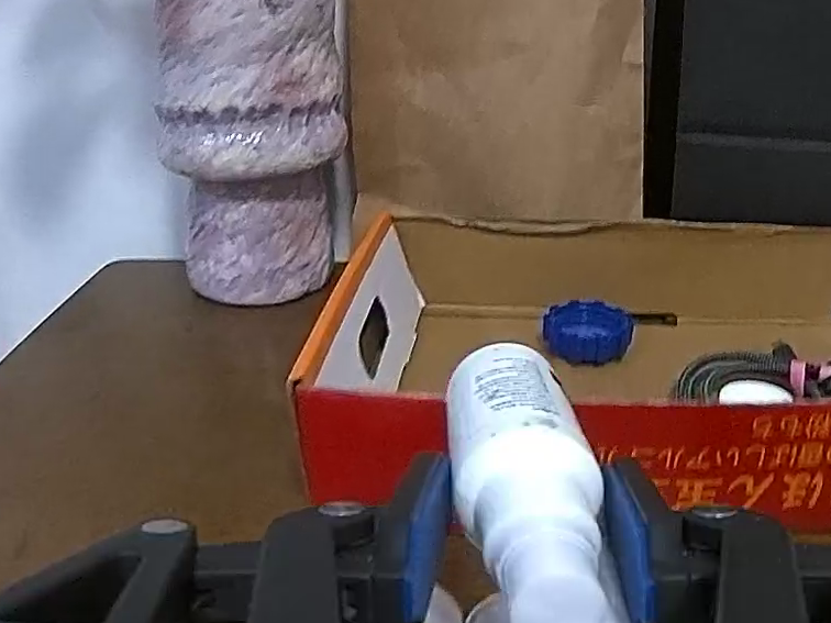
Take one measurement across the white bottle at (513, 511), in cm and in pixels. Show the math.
Actual span ~ 2.5 cm
Opposite edges: (461, 523), (603, 493)
Span in pixels = sqrt((603 - 461)**2 + (523 - 493)**2) = 145 px
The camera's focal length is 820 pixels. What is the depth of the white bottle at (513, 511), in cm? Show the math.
Depth = focal length * actual span / span in pixels = 820 * 2.5 / 145 = 14.1 cm
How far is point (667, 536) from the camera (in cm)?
10.7
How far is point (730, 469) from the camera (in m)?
0.321
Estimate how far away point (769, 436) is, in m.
0.315
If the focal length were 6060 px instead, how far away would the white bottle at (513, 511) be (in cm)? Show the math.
Depth = focal length * actual span / span in pixels = 6060 * 2.5 / 145 = 104.5 cm
